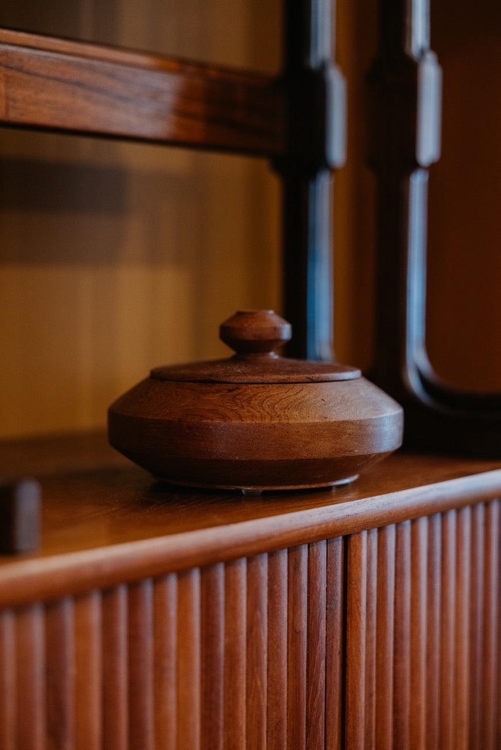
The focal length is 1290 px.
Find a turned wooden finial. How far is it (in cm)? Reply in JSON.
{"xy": [255, 332], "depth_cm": 98.3}
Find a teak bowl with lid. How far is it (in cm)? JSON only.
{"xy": [254, 418], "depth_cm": 91.7}
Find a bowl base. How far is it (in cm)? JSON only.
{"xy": [260, 489], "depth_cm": 94.7}
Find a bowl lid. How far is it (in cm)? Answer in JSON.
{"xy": [256, 356], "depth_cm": 99.7}
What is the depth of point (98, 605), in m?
0.81
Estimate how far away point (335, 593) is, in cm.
93.3
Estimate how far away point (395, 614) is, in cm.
98.0
